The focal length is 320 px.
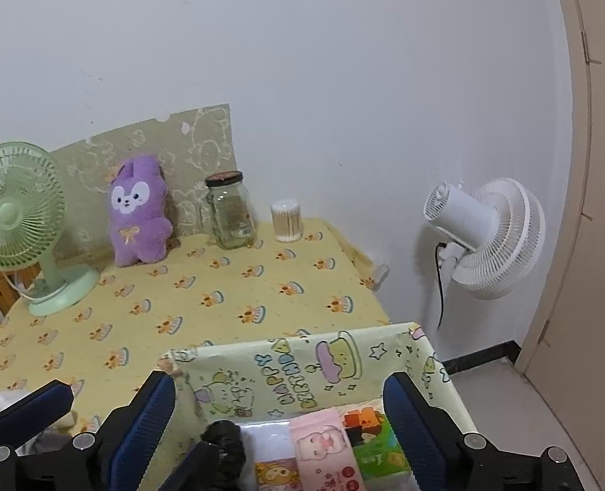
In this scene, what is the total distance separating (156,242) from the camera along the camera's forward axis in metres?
0.579

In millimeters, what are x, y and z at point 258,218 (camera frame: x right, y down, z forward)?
(-99, -61, 717)

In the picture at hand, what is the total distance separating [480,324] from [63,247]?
134.3 cm

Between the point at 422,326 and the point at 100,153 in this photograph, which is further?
the point at 422,326

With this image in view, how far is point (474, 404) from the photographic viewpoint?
0.988 metres

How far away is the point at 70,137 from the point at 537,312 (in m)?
1.585

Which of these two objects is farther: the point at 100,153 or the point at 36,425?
the point at 100,153

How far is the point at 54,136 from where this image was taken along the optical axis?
533 millimetres

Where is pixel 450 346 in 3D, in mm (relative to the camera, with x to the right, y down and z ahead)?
(552, 353, 1040)

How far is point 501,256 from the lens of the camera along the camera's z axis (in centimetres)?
56.1

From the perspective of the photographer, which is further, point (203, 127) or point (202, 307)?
point (203, 127)

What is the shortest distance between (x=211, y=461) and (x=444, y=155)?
81.3cm

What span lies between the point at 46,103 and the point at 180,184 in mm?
401

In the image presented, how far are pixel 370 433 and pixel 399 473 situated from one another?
4.0 centimetres

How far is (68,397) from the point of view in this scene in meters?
0.110

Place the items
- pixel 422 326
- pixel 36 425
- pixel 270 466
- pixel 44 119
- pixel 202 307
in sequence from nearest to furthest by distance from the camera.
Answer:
pixel 36 425 < pixel 270 466 < pixel 202 307 < pixel 44 119 < pixel 422 326

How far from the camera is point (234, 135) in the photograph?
0.636 m

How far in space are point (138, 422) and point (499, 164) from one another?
966 millimetres

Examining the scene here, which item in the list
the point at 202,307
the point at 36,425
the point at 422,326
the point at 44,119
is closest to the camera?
the point at 36,425

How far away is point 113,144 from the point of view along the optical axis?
58.2 cm

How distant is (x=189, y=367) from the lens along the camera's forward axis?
211 millimetres

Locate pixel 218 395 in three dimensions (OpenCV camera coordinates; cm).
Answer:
(-6.6, 11.7, 22.4)

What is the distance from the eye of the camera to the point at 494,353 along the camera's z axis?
3.695 ft
